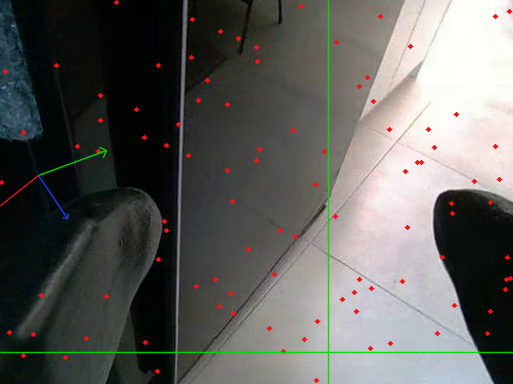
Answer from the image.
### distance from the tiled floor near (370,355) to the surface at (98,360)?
About 86.1 cm, straight-line.

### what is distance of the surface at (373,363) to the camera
Estimated at 83.2 cm.

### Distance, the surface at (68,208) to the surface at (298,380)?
I'd say 80.4 cm.

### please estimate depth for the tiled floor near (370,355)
The camera is 84.1 cm from the tiled floor near (370,355).

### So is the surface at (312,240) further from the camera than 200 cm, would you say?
No.

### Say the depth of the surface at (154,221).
Roughly 10.2 cm.

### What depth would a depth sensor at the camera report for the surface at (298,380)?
Roughly 79.0 cm from the viewpoint.

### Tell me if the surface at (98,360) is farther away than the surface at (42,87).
No.

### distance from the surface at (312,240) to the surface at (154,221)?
I get 94.1 cm.

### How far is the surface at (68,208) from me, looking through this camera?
About 7.3 cm from the camera.

